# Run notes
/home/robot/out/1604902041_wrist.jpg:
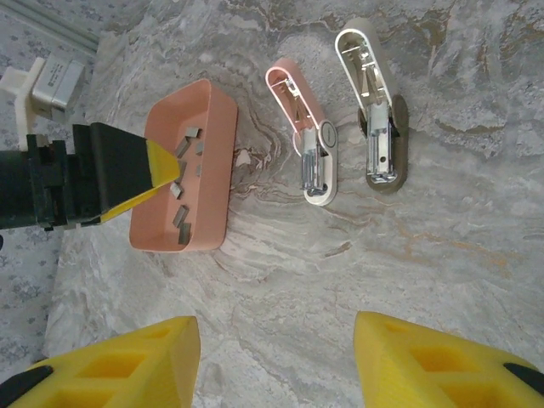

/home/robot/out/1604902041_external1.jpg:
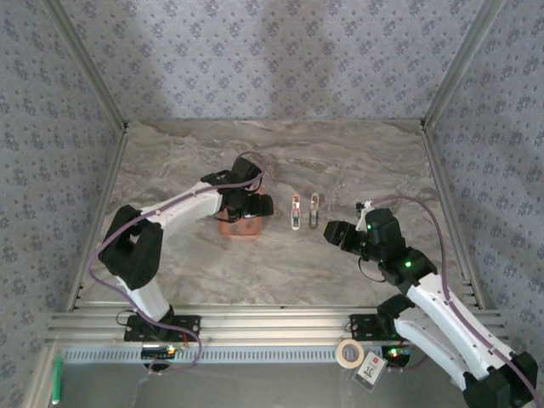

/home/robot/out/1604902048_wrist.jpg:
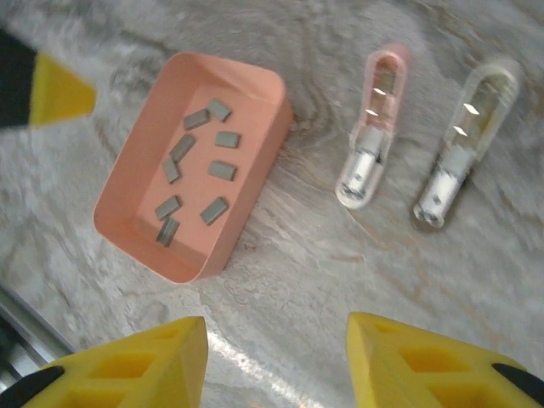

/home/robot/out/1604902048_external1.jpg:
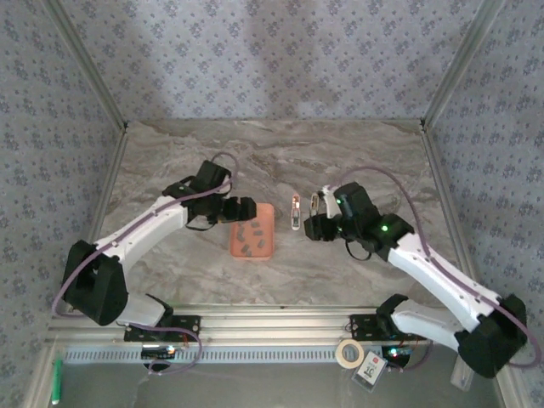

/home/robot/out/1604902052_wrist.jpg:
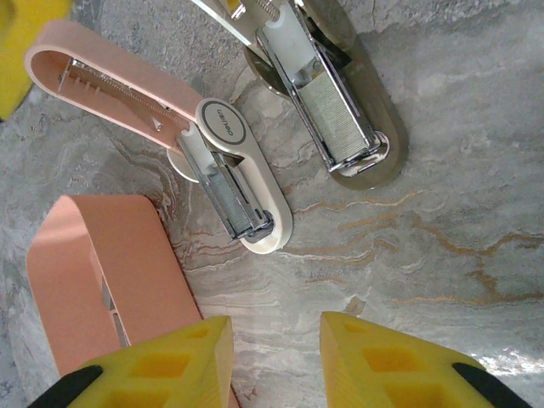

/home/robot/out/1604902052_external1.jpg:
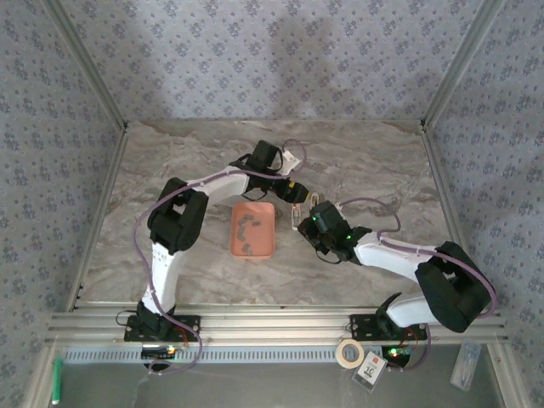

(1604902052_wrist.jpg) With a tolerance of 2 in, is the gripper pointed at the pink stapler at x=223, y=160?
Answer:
Yes
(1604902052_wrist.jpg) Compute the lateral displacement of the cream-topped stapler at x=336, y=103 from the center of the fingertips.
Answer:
0.7 in to the right
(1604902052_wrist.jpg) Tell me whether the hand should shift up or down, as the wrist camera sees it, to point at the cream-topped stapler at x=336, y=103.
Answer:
Up
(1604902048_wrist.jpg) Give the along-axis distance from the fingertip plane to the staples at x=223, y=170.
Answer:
8.5 in
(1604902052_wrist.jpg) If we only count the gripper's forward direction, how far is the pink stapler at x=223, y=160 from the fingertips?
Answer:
2.3 in
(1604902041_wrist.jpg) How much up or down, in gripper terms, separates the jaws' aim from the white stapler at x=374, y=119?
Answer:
1.1 in up
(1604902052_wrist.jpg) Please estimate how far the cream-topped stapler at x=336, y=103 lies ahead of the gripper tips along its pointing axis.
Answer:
1.3 in
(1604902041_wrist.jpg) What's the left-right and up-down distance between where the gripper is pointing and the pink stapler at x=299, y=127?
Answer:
0.8 in to the right, 0.5 in up
